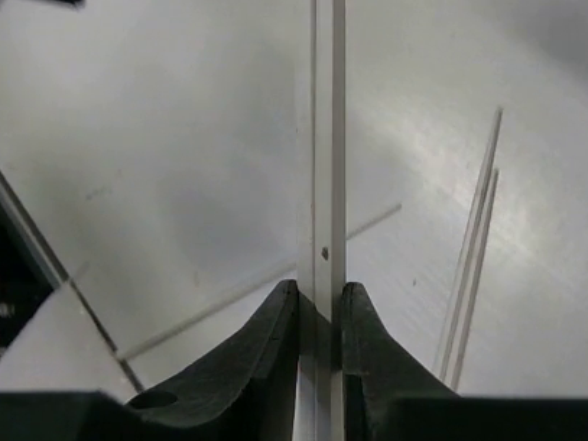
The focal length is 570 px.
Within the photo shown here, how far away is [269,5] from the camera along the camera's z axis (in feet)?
1.36

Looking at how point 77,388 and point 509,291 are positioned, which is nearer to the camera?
point 509,291

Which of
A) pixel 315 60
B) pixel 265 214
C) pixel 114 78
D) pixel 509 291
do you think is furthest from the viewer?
pixel 114 78

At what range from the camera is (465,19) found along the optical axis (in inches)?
13.28

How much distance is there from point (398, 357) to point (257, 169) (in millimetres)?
310

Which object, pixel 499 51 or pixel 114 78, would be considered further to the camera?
pixel 114 78

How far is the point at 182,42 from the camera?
0.45 m

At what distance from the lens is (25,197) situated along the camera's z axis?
0.51m

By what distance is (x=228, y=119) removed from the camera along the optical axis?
415 millimetres

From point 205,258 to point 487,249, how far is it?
0.19m

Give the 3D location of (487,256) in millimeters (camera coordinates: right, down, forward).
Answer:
(107, 20, 306)

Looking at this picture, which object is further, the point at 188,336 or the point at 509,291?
the point at 188,336

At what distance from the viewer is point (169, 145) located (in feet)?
1.44

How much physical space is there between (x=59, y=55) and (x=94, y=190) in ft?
0.47

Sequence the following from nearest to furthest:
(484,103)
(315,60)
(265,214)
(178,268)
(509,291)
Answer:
(315,60) → (509,291) → (484,103) → (265,214) → (178,268)

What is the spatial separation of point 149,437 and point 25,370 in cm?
48.1

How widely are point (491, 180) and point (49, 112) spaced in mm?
393

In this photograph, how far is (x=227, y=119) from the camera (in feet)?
1.36

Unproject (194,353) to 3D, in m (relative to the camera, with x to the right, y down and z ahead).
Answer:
(-0.067, 0.090, 0.393)

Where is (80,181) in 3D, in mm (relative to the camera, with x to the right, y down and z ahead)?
(-175, -32, 481)

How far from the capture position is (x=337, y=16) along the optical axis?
12.9 cm

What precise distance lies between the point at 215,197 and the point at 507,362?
22.4 centimetres

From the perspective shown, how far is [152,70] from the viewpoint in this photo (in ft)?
1.52
